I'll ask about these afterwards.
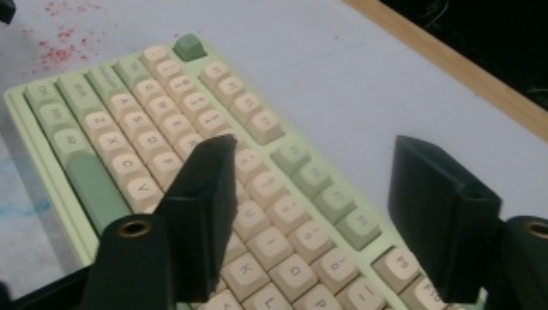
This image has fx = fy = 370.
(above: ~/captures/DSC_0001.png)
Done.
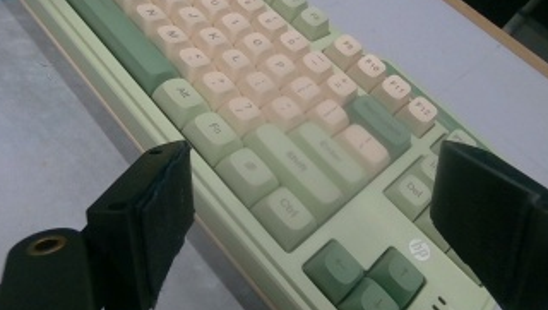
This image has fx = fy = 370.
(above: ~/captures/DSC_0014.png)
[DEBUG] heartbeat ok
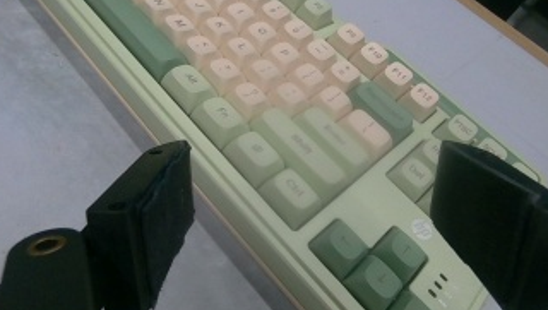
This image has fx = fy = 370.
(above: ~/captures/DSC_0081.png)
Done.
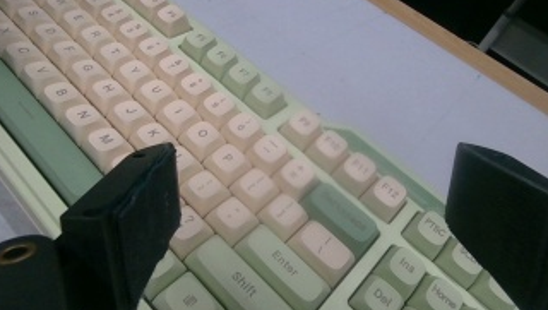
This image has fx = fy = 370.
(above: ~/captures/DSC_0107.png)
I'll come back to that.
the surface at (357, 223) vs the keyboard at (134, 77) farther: The keyboard at (134, 77).
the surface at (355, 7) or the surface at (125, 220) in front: The surface at (125, 220).
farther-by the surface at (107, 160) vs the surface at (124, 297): 98 millimetres.
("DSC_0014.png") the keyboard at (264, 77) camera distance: 189 millimetres.
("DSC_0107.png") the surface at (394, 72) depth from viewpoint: 329 millimetres.
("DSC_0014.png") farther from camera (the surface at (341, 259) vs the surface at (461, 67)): The surface at (461, 67).
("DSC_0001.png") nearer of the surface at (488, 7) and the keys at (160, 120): The keys at (160, 120).
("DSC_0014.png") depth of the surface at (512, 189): 74 millimetres.
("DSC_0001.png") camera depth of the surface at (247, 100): 244 millimetres.
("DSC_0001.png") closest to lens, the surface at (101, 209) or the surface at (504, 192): The surface at (101, 209).
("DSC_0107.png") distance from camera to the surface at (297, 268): 154 millimetres.
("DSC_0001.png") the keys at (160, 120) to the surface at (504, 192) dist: 263 millimetres.
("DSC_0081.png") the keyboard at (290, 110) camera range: 181 millimetres.
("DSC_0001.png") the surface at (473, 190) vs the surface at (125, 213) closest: The surface at (473, 190).
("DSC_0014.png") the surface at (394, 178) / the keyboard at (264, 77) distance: 82 millimetres.
